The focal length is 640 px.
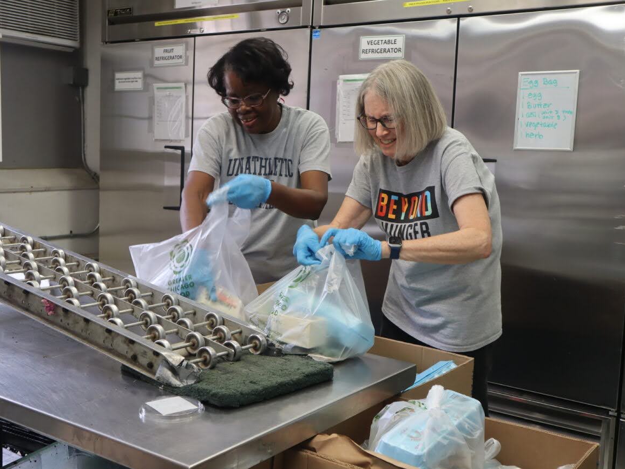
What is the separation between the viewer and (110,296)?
1.24 m

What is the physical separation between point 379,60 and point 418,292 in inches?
56.3

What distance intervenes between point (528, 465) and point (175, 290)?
825 millimetres

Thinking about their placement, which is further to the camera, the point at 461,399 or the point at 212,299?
the point at 212,299

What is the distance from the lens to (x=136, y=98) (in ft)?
11.6

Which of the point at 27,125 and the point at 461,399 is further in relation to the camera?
the point at 27,125

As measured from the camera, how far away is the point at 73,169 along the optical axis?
4.06m

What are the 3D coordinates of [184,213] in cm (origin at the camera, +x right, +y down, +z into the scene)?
(-38, -6, 190)

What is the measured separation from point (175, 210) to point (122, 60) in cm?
91

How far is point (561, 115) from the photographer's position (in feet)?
7.84

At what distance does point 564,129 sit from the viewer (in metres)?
2.39

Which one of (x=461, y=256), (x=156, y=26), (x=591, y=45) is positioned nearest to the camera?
(x=461, y=256)

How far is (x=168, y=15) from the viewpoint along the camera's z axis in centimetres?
339

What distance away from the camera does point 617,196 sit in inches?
91.3

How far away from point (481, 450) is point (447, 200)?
68cm

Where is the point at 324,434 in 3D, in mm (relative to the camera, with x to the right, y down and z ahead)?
(20, 322, 1038)

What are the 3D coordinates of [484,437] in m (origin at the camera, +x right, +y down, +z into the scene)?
(0.31, 0.37, 1.16)

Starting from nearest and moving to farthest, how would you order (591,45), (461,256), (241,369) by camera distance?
(241,369)
(461,256)
(591,45)

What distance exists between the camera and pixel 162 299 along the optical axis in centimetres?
131

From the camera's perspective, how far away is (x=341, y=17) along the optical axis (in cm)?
283

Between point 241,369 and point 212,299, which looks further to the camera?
point 212,299

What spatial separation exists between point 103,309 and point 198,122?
2207 mm

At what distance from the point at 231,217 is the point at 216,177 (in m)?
0.44
